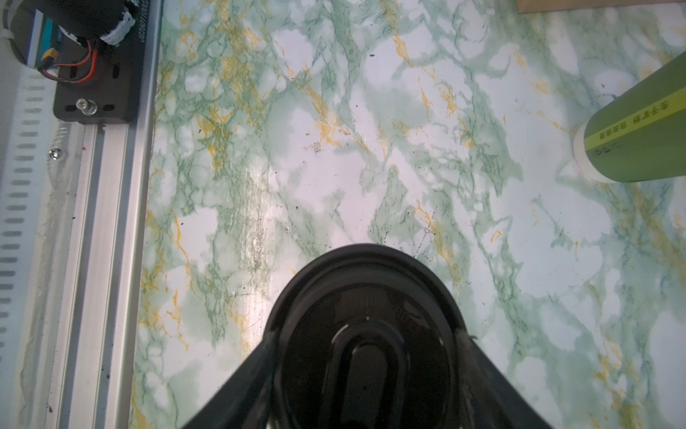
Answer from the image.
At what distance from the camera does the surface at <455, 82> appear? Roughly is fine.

approx. 0.23 metres

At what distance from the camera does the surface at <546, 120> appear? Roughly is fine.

approx. 0.23 metres

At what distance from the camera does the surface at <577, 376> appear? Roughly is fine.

approx. 0.20 metres

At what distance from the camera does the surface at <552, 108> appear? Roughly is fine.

approx. 0.23 metres

